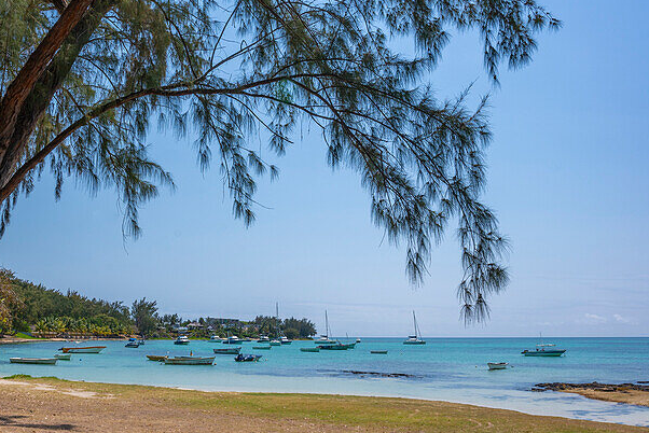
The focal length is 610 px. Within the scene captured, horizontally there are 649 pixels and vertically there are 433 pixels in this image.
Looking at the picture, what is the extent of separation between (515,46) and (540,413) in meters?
15.2

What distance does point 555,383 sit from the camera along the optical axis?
2987cm

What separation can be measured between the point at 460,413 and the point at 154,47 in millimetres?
10615

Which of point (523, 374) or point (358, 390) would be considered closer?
point (358, 390)

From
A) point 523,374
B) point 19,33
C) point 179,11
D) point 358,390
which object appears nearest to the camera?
point 19,33

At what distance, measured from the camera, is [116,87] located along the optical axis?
6.08 metres

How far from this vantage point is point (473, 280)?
5069 millimetres

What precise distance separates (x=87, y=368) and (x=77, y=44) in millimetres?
30922

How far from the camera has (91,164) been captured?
6.34 meters

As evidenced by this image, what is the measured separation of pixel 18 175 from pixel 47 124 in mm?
1758

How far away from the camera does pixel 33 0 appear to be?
209 inches

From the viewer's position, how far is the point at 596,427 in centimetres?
1263

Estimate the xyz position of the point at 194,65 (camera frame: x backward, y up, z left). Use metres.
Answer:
(-5.96, 1.51, 1.30)

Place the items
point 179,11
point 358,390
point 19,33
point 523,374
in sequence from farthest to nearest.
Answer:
point 523,374 > point 358,390 > point 179,11 > point 19,33

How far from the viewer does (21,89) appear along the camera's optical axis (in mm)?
5036

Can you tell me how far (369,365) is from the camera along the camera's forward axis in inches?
1896

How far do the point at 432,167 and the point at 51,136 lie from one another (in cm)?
421

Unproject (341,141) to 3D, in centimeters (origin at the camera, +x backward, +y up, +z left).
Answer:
(-539, 66, -13)

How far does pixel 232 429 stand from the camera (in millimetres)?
8896

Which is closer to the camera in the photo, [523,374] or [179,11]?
[179,11]

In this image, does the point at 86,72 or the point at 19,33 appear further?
the point at 86,72

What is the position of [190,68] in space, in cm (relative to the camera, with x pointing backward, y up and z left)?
(-592, 147, 134)

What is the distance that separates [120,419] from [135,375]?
19744 mm
